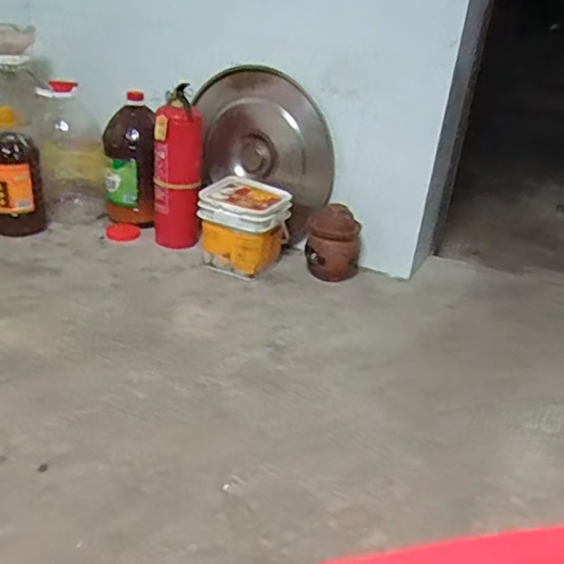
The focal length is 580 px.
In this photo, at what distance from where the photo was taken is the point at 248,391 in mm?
1124

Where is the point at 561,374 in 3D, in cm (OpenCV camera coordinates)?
(61.4, 20.3, 127.3)

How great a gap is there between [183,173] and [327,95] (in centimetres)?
44.1

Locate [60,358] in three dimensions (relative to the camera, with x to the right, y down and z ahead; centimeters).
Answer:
(-44.5, 15.3, 116.3)

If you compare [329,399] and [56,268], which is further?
[56,268]

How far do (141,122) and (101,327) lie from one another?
0.671 meters

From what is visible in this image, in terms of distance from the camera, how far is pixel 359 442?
1034mm

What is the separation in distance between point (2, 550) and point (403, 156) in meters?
1.309

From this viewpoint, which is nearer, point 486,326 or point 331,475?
point 331,475

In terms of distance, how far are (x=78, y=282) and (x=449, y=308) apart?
94.9cm

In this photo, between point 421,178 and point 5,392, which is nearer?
point 5,392

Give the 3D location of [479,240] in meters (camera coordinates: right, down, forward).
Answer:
(0.696, -0.145, 2.038)

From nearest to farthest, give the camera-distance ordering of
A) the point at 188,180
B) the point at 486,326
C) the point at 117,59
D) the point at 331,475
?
the point at 331,475 → the point at 486,326 → the point at 188,180 → the point at 117,59

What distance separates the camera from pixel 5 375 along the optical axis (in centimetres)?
109.1

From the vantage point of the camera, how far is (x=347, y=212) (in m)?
1.479

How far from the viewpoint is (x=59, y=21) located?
184.8cm

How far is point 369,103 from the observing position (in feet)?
5.031

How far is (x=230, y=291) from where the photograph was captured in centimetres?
146.4

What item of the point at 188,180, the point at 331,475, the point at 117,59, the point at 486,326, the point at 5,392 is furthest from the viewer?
the point at 117,59

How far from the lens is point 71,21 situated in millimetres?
1843

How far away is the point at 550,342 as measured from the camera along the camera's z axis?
1407 mm

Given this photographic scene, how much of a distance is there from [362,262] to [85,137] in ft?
2.988

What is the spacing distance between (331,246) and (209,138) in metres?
0.484
